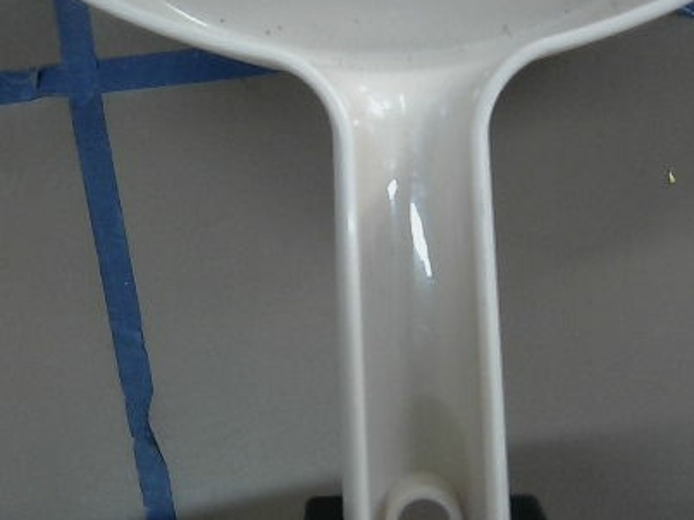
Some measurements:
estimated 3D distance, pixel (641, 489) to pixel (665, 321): 2.3 inches
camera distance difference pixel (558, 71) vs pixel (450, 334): 3.3 inches
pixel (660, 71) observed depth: 9.3 inches
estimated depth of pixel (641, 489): 10.3 inches
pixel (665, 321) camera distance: 9.8 inches
